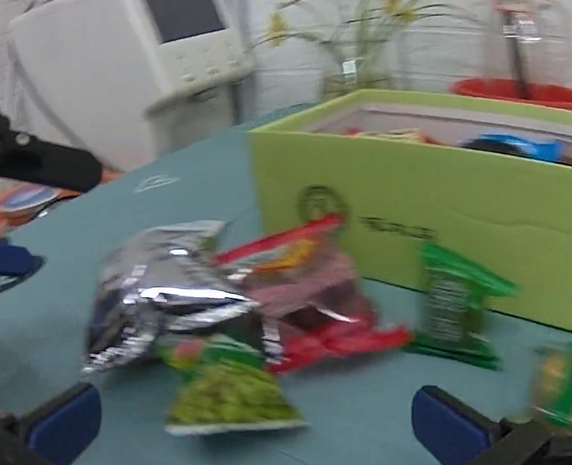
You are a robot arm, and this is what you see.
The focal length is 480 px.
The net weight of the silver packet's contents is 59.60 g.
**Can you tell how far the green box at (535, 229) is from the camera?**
222 mm

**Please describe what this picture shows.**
Several shiny packets in silver, red and green lie on a blue-green surface beside an open lime-green box, with parts of a dark gripper visible at the edges.

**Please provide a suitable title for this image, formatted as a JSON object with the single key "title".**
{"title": "Assorted Packets Beside an Open Box on a Table"}

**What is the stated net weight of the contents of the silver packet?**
The stated net weight is 59.60 g.

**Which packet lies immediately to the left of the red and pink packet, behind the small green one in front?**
The silver packet lies immediately to its left.

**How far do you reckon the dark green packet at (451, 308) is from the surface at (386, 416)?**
60 mm

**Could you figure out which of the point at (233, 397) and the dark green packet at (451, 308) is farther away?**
the dark green packet

